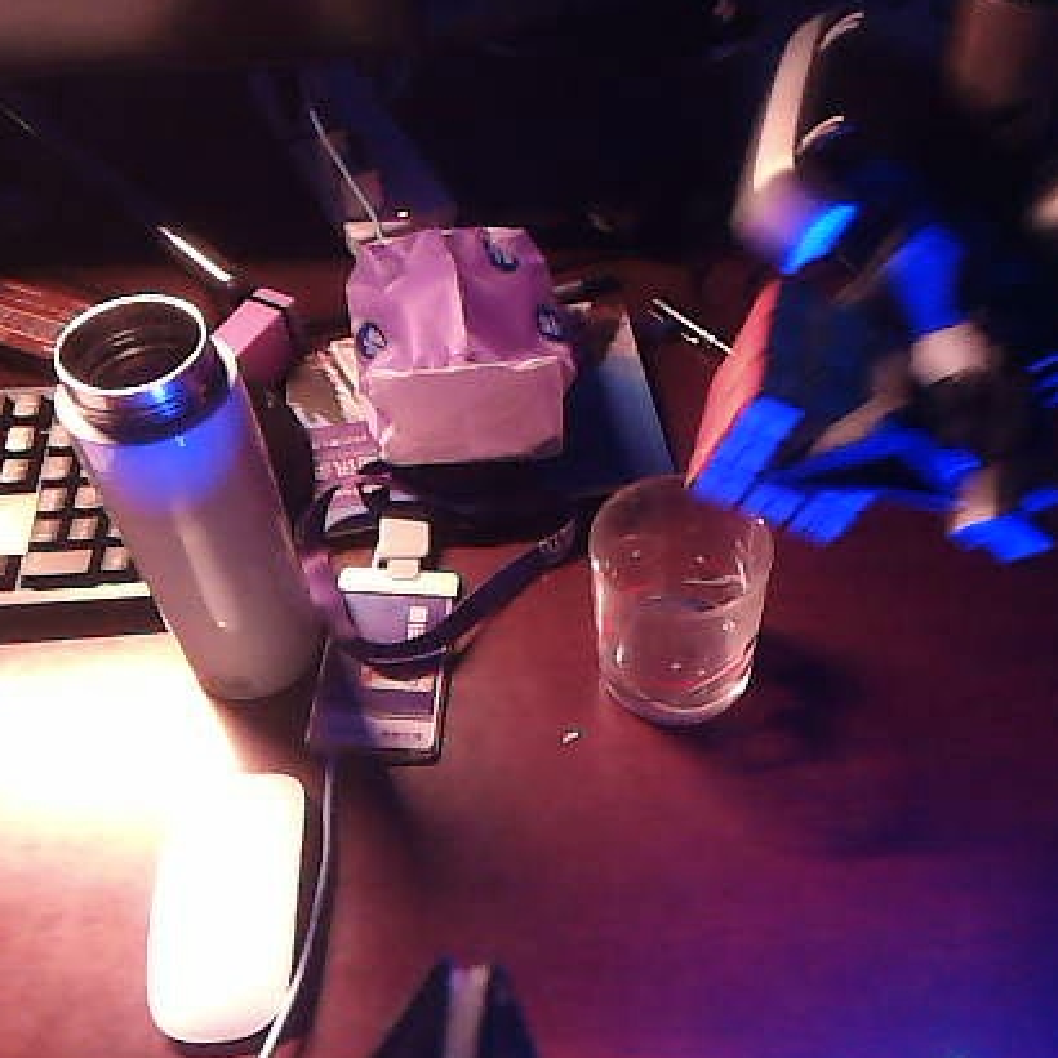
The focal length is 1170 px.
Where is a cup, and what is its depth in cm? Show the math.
Pixel: (679, 563)
Edges: (594, 586), (759, 616)
Size in pixels = √((759 - 594)² + (616 - 586)²) = 168 px
Physical size ≈ 7.2 cm
Depth = focal length · physical size / size in pixels = 1170 · 7.2 / 168 = 50.1 cm
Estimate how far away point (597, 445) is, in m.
0.65
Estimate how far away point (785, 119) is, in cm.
31.1
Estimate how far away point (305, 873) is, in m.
0.50
